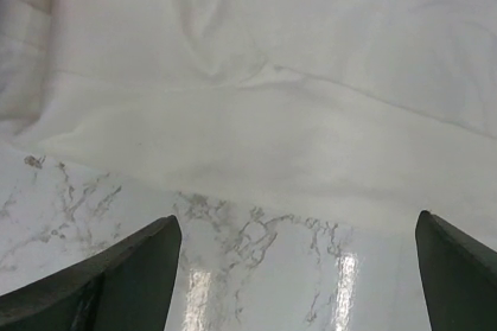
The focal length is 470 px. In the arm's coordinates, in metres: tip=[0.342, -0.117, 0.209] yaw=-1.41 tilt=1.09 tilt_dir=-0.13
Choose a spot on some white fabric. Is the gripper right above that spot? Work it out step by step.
White fabric: at (285, 82)
Spot straight below the gripper: (165, 233)
Gap right in the picture: about 0.088 m
Gap up in the picture: about 0.117 m
Picture right, in the arm's axes = (cos(yaw), sin(yaw)) = (cos(-1.41), sin(-1.41)) = (0.160, -0.987)
Picture up, in the arm's axes = (-sin(yaw), cos(yaw)) = (0.987, 0.160)
Move = gap right * picture right + gap up * picture up = 0.088 * (0.160, -0.987) + 0.117 * (0.987, 0.160) = (0.130, -0.068) m
New position = tip + move = (0.342, -0.117) + (0.130, -0.068) = (0.472, -0.185) m
Length of the move = sqrt(0.130^2 + (-0.068)^2) = 0.147 m
Lined up (within 0.02 m)? 0.147 >= 0.02, so no
